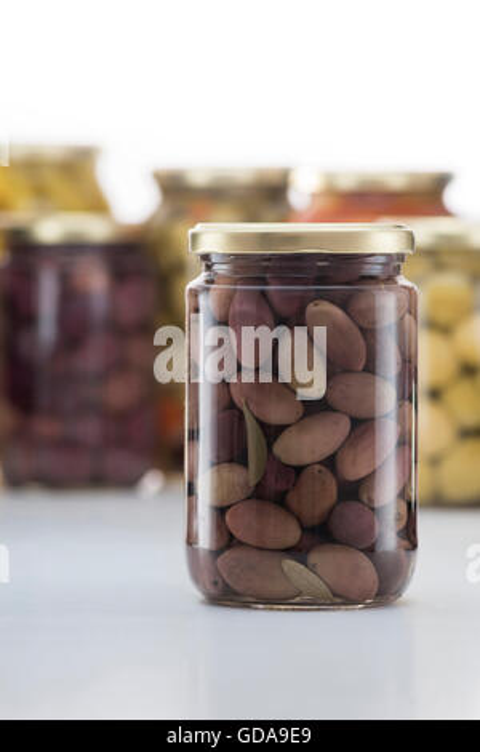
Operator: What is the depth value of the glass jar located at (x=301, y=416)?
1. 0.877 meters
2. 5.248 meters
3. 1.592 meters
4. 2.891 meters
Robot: 1
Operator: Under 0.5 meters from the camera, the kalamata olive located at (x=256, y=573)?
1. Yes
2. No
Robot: 2
